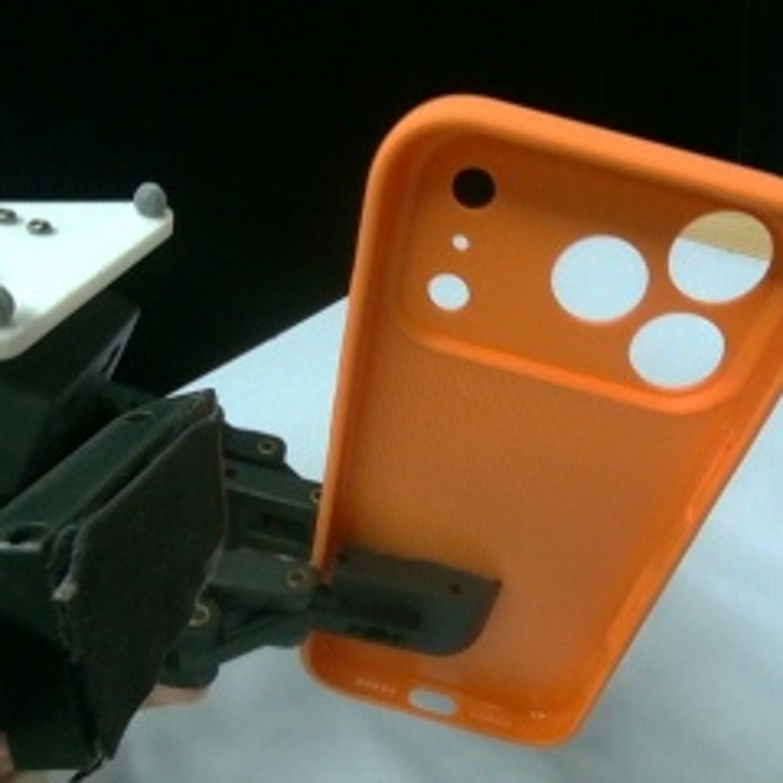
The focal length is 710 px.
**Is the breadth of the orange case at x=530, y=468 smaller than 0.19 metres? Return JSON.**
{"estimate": true}

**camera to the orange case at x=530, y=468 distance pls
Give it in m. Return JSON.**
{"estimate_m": 0.150}

